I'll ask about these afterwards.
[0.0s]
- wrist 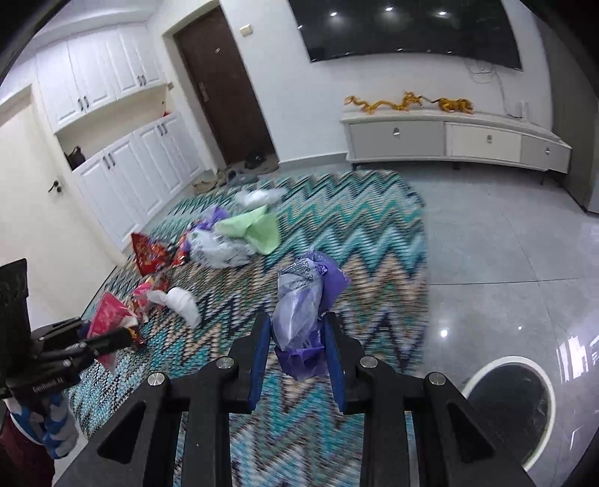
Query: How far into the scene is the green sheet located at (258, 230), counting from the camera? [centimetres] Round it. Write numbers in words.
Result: thirty centimetres
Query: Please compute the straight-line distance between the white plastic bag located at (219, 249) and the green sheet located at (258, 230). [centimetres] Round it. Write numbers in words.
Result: six centimetres
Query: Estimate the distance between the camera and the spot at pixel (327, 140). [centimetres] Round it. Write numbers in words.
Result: one hundred fifty-four centimetres
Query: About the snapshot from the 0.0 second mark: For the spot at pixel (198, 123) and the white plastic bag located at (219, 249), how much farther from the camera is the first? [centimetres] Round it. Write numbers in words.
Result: one hundred seventy-eight centimetres
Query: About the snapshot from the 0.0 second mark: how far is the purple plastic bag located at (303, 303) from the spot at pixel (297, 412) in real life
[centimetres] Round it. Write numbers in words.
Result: ten centimetres
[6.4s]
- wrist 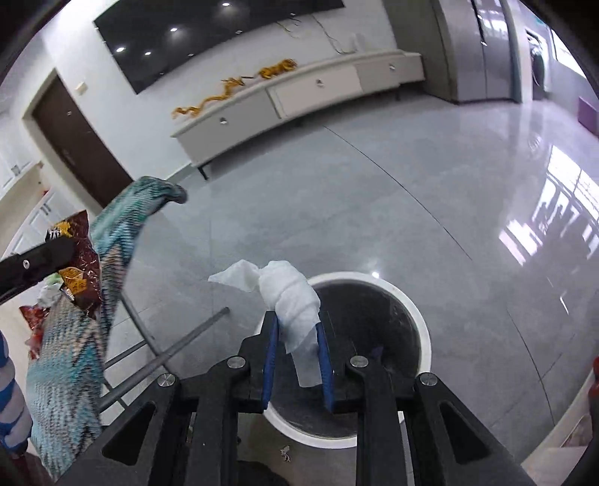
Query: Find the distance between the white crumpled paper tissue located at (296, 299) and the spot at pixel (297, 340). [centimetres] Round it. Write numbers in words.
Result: two centimetres
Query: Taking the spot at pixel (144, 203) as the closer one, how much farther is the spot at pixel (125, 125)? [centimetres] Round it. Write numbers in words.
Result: eighty centimetres
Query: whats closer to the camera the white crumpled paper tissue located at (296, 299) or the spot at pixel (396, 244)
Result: the white crumpled paper tissue located at (296, 299)
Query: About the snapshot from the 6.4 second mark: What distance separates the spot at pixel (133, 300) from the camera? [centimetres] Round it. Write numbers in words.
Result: ninety-six centimetres
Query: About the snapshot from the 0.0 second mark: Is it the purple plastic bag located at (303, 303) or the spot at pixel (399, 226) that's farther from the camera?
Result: the spot at pixel (399, 226)
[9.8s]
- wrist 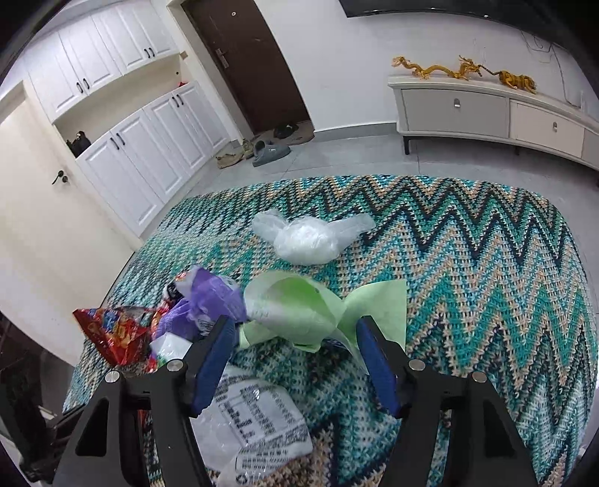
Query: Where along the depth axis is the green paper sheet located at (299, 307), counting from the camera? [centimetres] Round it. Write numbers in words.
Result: ten centimetres
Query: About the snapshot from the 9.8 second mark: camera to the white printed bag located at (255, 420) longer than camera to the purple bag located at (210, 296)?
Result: no
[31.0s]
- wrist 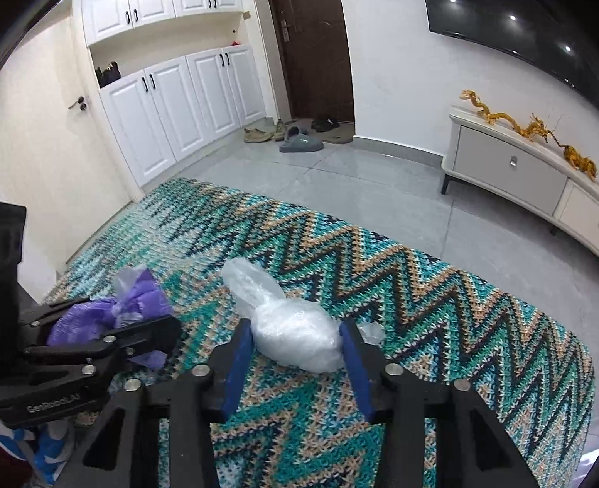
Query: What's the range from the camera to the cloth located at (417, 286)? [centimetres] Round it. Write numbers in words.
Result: fourteen centimetres
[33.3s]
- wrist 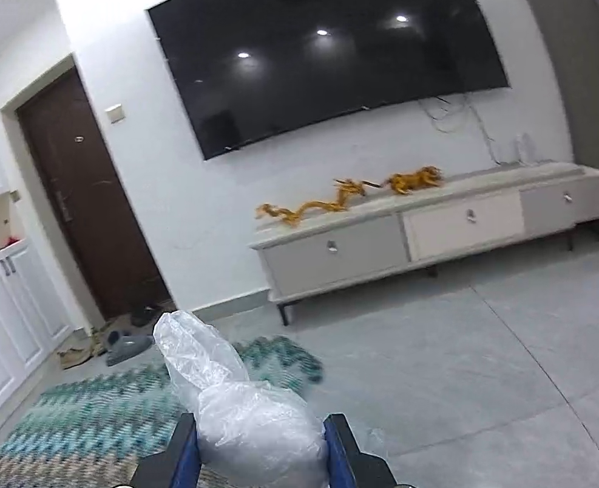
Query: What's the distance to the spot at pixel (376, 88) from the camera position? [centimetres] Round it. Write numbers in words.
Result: one hundred sixty-two centimetres
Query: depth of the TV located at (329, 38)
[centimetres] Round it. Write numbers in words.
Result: one hundred fifty-five centimetres
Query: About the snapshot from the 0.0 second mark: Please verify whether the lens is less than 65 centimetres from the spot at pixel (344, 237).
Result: yes
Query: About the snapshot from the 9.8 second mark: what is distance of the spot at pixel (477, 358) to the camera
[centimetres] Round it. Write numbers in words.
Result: nine centimetres
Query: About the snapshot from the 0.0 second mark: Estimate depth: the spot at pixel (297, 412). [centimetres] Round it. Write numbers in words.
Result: fifteen centimetres
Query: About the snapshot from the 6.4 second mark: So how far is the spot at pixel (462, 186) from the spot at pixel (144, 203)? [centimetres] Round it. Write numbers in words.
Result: ninety-eight centimetres
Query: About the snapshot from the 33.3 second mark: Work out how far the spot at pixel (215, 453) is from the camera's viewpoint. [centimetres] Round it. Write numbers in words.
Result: nine centimetres
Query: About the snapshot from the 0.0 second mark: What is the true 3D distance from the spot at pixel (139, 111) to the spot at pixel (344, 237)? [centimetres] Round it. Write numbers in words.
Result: two hundred fifty-seven centimetres
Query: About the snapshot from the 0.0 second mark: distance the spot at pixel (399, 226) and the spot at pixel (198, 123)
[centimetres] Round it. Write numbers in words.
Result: two hundred sixty-two centimetres
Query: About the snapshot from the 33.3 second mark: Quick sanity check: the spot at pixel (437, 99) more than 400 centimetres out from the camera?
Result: no
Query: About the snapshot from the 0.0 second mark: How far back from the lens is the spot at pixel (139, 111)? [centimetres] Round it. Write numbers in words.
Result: one hundred fifty-seven centimetres
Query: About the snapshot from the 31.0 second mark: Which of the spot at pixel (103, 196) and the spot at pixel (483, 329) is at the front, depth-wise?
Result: the spot at pixel (483, 329)
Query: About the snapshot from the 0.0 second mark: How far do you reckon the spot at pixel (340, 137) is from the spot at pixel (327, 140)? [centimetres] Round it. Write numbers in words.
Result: ten centimetres
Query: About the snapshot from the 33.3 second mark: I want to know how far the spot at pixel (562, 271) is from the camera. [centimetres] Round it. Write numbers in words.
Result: one hundred forty-one centimetres
